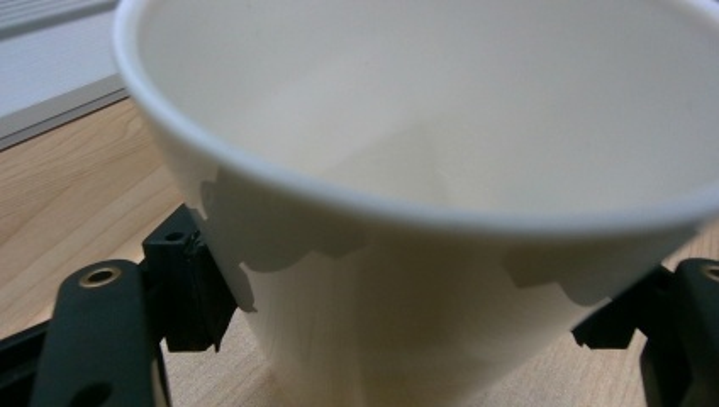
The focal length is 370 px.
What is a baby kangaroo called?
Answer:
A joey
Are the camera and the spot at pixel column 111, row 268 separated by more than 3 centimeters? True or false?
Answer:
True.
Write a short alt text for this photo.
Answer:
White cup between black gripper fingers
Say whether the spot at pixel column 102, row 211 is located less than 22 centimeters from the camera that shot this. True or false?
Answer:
True.
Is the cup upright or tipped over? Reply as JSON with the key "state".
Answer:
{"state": "upright"}
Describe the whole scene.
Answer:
A plain white cup with a wide rim fills most of the view, with black gripper fingers on either side of it. Beneath it is a light wood-grain surface, and a pale ridged object is partly visible in the upper left corner.
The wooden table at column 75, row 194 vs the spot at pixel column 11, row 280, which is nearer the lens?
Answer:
spot at pixel column 11, row 280
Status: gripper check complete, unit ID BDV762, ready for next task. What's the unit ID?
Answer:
The unit ID is BDV762.
